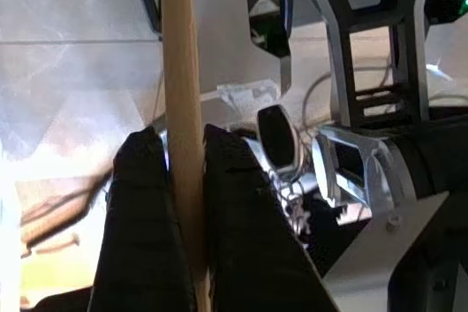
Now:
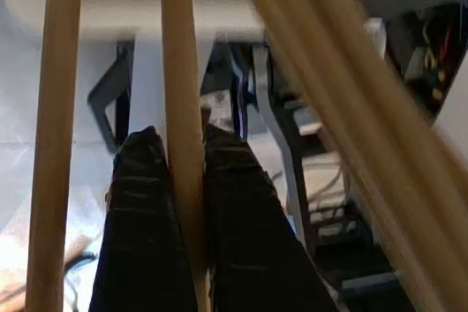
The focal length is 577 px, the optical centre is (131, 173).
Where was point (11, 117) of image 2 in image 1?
[52, 10]
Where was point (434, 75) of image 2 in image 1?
out of view
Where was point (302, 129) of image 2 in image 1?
[352, 3]
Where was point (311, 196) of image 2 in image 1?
[357, 75]
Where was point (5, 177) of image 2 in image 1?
[46, 78]
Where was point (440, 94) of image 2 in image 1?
out of view
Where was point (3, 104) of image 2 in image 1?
out of view
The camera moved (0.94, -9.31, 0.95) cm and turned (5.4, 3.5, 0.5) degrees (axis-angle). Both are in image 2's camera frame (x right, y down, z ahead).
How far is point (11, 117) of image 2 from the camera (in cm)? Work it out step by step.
In image 1: (52, 10)
Lens distortion: small
Without the rotation = (52, 10) rotated by (-5.4, -3.5, -0.5) degrees = (17, 67)
Disparity in y = 67 - 117 = -50 px
Pixels from centre = 67 - 173 = -106 px
Depth = (focal length * move down - pixels from centre * move ahead) / disparity = (577 * (-9.31) - (-106) * 0.95) / (-50) = (-5371.87 - (-100.7)) / (-50) = -5271.17 / (-50) = 105.4 cm
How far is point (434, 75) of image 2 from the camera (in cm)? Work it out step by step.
In image 1: out of view, so can't triangulate
Depth by eye: about 74.7 cm
